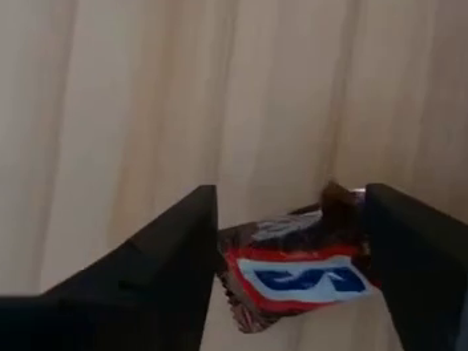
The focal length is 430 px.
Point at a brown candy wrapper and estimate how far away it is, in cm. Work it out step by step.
Pixel: (294, 270)
Opposite edges: (222, 282), (362, 234)
Apparent size = sqrt((362 - 222)^2 + (282 - 234)^2) = 148 px
Actual size ≈ 4.0 cm
Distance = focal length * actual size / apparent size = 430 * 4.0 / 148 = 11.6 cm
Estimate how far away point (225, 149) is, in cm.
13.4
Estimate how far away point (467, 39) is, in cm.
12.1
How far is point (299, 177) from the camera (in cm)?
12.9
